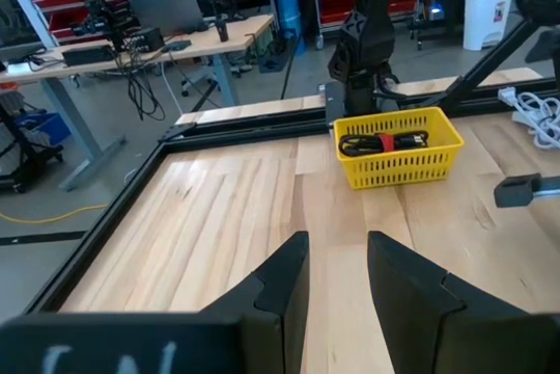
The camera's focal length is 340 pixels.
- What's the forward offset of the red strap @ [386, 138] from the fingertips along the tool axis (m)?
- Roughly 0.334 meters.
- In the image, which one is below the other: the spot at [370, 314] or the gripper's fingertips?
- The spot at [370, 314] appears below the gripper's fingertips in the image.
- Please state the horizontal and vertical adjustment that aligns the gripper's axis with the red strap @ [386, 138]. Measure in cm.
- Move 8.7 centimeters right and 3.0 centimeters down.
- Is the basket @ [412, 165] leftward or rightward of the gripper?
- Confirmed: right.
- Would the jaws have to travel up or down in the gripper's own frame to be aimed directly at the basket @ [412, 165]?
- It's down in the gripper's frame.
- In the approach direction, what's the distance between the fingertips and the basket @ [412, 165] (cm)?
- Something like 30.8 centimeters.
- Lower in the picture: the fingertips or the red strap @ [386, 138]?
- The fingertips are lower in the picture.
